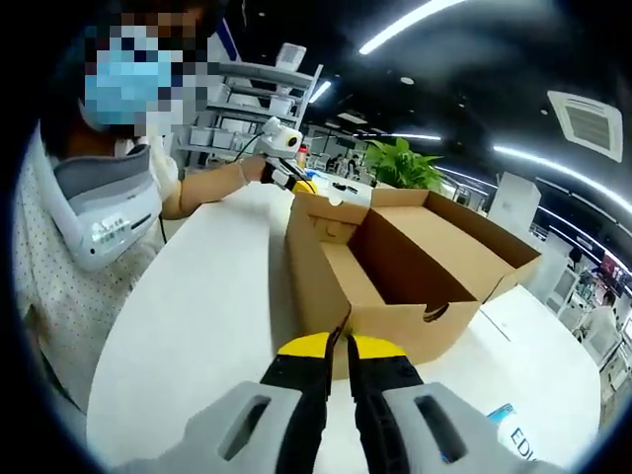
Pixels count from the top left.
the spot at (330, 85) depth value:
362.6 cm
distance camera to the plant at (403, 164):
74.6 cm
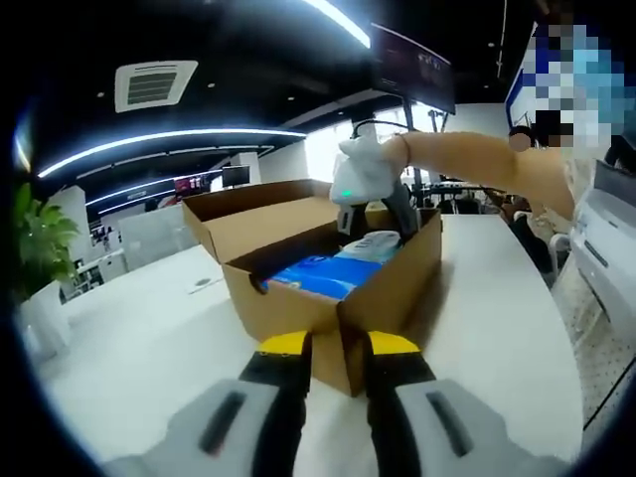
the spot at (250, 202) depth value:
36.6 cm
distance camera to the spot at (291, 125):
447.2 cm
